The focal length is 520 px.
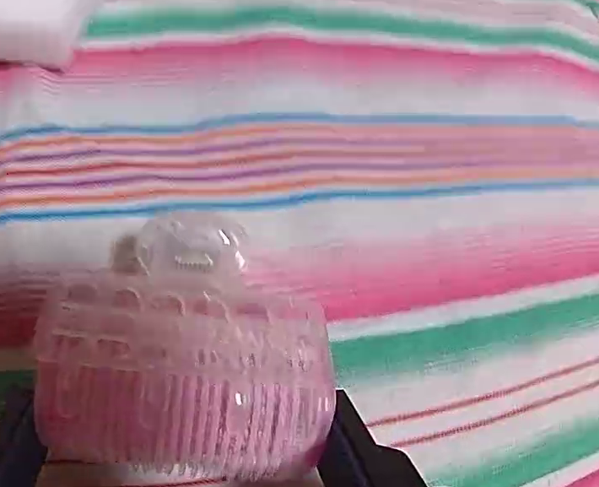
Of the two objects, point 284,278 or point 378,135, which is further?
point 378,135

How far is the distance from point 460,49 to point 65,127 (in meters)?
0.167

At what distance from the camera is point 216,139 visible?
0.533 feet

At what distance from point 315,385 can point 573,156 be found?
176mm

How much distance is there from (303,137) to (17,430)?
0.125 meters

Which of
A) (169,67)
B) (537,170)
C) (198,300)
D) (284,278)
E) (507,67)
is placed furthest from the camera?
(507,67)

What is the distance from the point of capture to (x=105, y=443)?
0.265 feet

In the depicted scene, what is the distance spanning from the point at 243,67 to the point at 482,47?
0.383 ft

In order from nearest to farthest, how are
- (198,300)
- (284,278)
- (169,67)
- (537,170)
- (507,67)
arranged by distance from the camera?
(198,300) < (284,278) < (169,67) < (537,170) < (507,67)

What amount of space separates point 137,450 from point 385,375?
8.1 centimetres

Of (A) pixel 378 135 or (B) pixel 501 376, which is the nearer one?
(B) pixel 501 376

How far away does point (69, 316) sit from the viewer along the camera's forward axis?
87 mm

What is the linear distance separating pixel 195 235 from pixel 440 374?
8.2cm

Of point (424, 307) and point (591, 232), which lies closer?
point (424, 307)

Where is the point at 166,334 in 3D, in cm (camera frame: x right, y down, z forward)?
(-2.2, 1.6, 8.5)

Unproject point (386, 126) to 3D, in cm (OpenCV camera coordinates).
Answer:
(3.2, -4.1, 18.2)

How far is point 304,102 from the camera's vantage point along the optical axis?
6.98 inches

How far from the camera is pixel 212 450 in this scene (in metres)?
0.083

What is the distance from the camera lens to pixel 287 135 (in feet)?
0.554

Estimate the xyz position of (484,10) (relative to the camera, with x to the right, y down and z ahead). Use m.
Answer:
(0.099, -0.115, 0.233)

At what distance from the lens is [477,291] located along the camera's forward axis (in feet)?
0.533

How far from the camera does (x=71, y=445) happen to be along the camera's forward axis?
0.267 ft

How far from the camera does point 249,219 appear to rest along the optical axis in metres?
0.153
